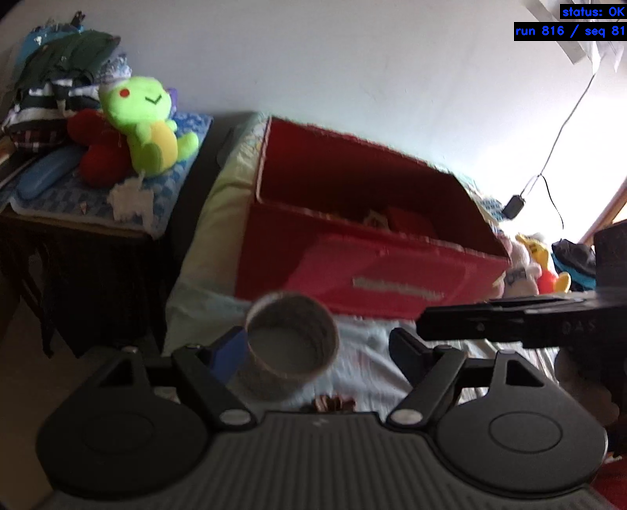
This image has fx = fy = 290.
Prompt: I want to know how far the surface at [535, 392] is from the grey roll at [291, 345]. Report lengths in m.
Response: around 0.242 m

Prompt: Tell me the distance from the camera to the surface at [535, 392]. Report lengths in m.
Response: around 0.060 m

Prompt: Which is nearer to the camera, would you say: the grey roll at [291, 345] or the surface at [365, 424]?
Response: the surface at [365, 424]

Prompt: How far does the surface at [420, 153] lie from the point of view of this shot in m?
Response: around 0.792 m

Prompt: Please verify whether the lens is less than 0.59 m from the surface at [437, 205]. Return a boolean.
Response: true

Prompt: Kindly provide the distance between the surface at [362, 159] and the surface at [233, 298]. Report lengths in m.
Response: around 0.250 m

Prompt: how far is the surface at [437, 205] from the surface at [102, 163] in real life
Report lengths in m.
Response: around 0.529 m

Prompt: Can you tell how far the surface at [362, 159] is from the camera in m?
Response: around 0.386 m

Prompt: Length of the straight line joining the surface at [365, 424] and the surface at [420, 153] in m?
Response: around 0.863 m

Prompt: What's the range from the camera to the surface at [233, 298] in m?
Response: around 0.290 m

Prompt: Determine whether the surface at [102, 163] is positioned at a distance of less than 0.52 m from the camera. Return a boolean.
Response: true

